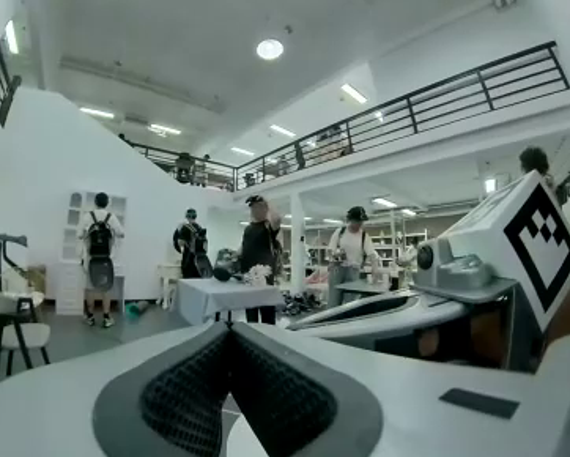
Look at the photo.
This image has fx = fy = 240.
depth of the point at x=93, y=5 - 2.77 metres
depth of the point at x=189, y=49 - 4.84 metres
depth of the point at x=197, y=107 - 7.43 metres
